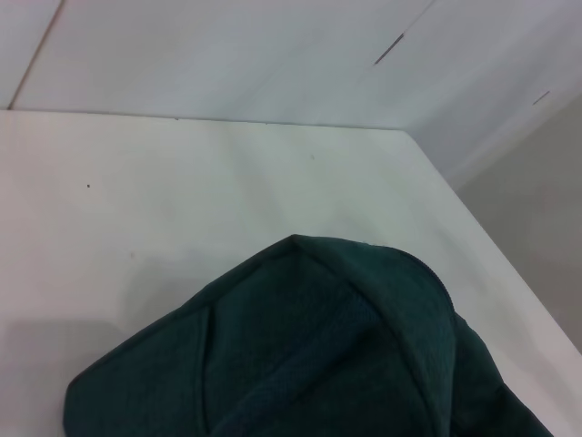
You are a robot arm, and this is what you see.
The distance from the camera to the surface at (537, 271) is 139.6 cm.
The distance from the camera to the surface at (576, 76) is 112.6 cm.
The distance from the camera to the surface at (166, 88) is 45.6 cm.
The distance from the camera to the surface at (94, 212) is 37.9 cm.
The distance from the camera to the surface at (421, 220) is 73.8 cm.
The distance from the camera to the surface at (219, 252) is 43.9 cm.
